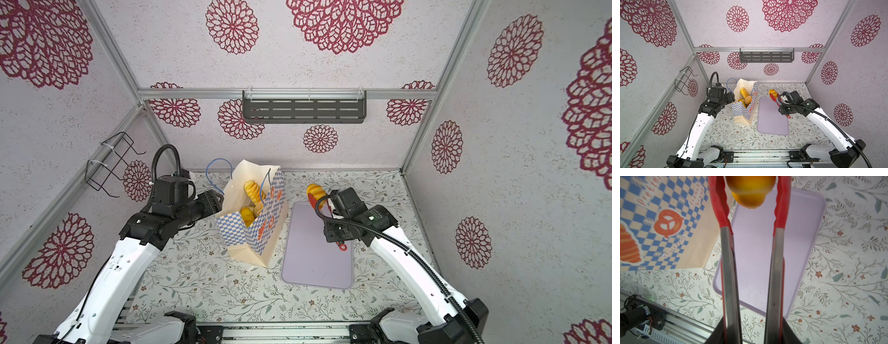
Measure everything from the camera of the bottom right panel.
(1) If you stretched a string from the point at x=753, y=287 straight to the tray seen at x=757, y=256, how long would it be in inches?
Solution: Roughly 3.9 inches
(2) how much deeper in the frame is the tray seen at x=757, y=256 than the bag seen at x=663, y=226
Use inches.
Solution: Roughly 5.0 inches
(3) distance from camera to the yellow loaf seen at x=750, y=188 in inches?
Solution: Roughly 3.4 inches
(4) Find the real distance, not the image one, between the bag seen at x=663, y=226 and the point at x=642, y=188. Use inches.
Solution: Roughly 2.3 inches
(5) How far into the scene is the point at x=753, y=287, counting from the camera in inches?
Solution: Roughly 12.2 inches
(6) Depth to the point at x=642, y=188, please. Use inches.
Solution: Roughly 5.6 inches
(7) Please tell me the depth of the point at x=802, y=201 as seen from the camera. Use inches.
Solution: Roughly 11.5 inches
(8) I need to know if the point at x=839, y=260 is closer than 20 inches to the camera. Reply YES or NO.
Solution: YES
